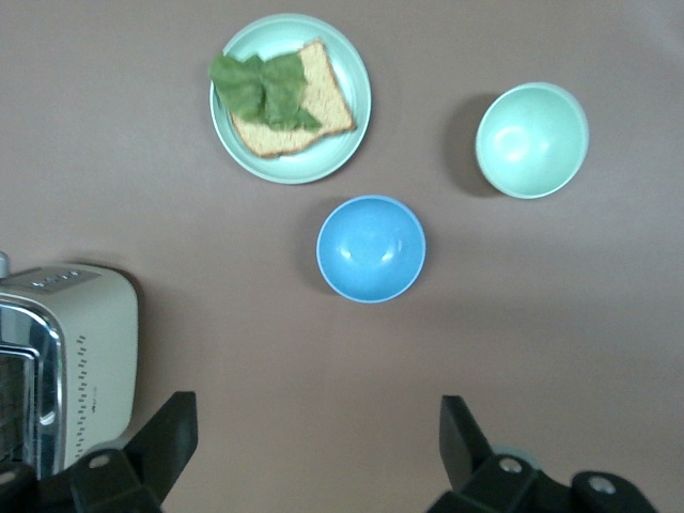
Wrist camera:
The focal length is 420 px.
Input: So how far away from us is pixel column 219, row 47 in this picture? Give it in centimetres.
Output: About 52 centimetres.
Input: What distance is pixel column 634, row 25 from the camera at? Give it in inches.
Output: About 21 inches.
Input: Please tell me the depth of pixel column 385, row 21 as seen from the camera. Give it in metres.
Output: About 0.52 metres.
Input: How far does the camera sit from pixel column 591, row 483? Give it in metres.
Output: About 0.10 metres.
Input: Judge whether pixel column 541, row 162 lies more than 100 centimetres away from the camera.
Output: No.
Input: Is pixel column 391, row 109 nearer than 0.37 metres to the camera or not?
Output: No.
